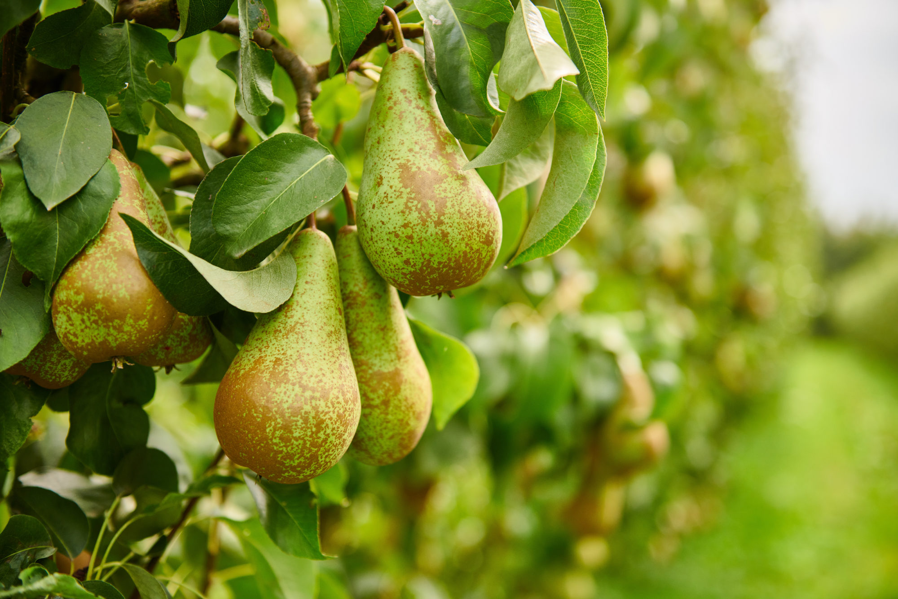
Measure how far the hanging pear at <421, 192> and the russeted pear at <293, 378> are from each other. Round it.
10cm
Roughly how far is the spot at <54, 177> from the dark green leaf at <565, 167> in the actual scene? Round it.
23cm
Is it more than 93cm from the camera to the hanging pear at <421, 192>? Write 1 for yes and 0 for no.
0
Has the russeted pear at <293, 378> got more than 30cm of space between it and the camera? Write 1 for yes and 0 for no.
1
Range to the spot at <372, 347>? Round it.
43cm
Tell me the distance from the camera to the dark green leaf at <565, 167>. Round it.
39cm
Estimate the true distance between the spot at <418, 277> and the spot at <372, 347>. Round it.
6cm
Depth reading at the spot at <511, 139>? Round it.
36cm
